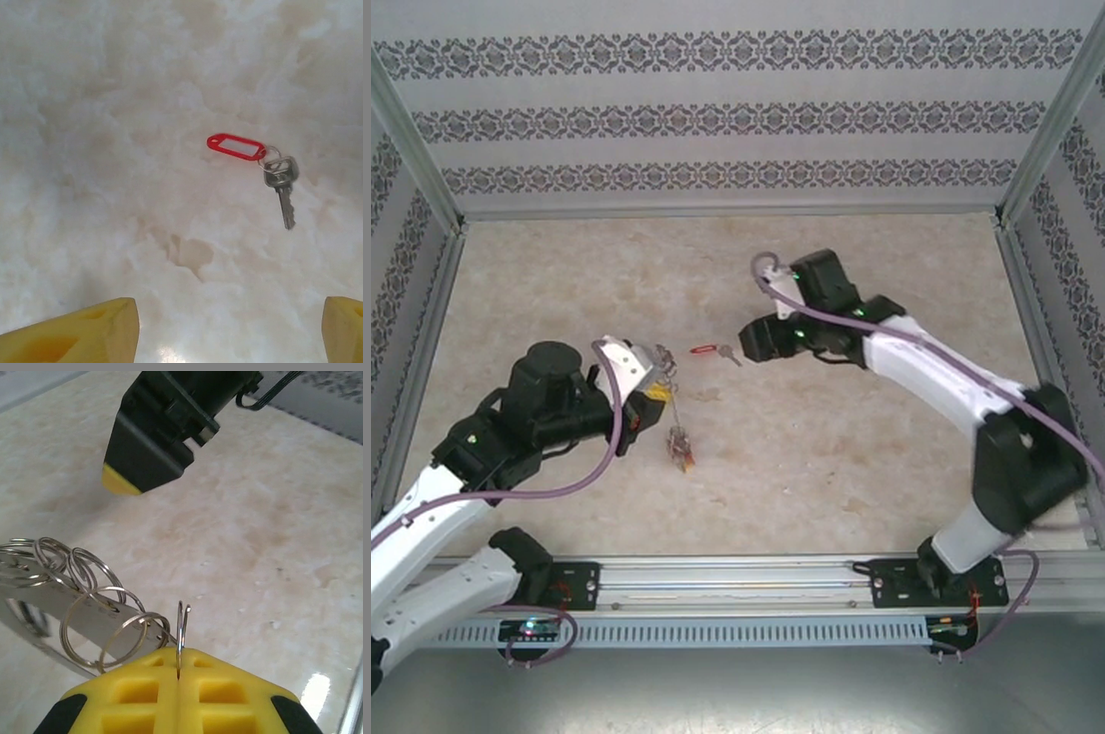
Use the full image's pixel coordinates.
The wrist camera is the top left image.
### The red-tagged key @ [281, 179], relative to the gripper: left side or right side?
right

### How far ahead, along the approach direction, is the red-tagged key @ [281, 179] from the gripper fingers in cm? Number only.
15

